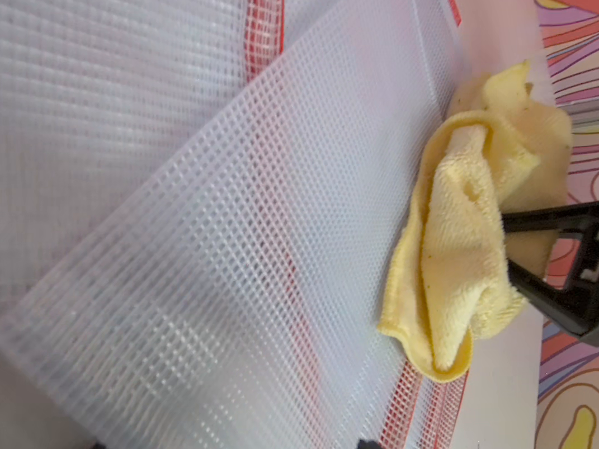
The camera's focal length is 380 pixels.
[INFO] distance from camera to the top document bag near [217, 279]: 11cm.
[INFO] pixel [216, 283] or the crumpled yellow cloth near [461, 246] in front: Pixel [216, 283].
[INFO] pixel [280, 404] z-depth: 14cm.
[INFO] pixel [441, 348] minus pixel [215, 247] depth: 10cm.
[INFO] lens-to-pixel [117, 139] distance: 9cm.
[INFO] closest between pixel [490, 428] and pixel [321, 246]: Pixel [321, 246].
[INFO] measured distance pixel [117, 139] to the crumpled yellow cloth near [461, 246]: 18cm.
